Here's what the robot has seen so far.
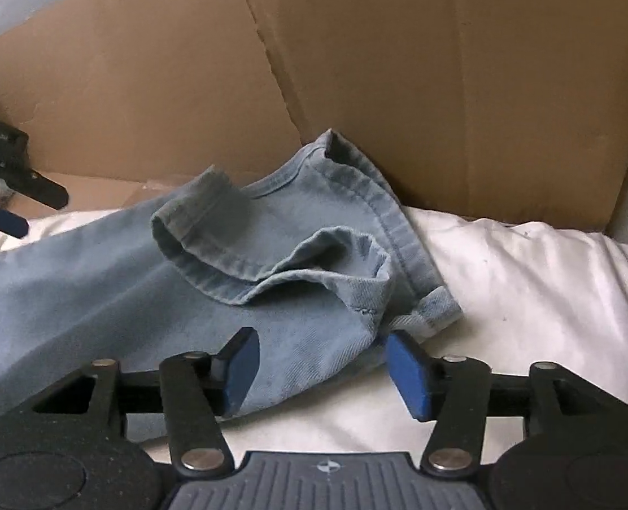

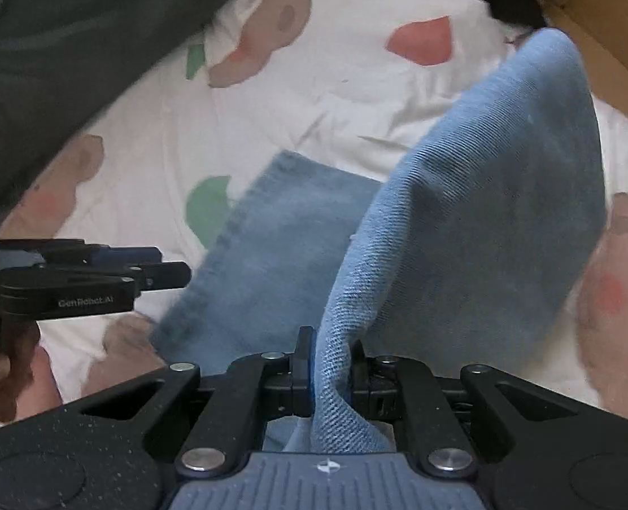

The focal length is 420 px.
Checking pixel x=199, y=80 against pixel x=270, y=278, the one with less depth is pixel x=270, y=278.
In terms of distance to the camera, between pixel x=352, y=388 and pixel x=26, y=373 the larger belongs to pixel x=26, y=373.
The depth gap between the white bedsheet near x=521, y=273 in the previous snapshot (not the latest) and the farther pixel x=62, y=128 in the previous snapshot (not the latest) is 0.233 meters.
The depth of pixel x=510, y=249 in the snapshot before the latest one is 0.243 meters.
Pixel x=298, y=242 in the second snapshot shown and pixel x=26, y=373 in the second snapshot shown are 0.227 meters apart.
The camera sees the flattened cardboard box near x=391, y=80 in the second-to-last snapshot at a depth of 0.239 meters.
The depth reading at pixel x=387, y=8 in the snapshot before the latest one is 0.198 meters.
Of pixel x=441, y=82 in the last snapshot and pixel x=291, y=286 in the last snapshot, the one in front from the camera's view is pixel x=291, y=286 in the last snapshot.
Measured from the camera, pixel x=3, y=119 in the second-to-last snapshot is 0.508 meters away.
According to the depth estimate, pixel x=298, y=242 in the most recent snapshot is 0.336 meters from the camera.
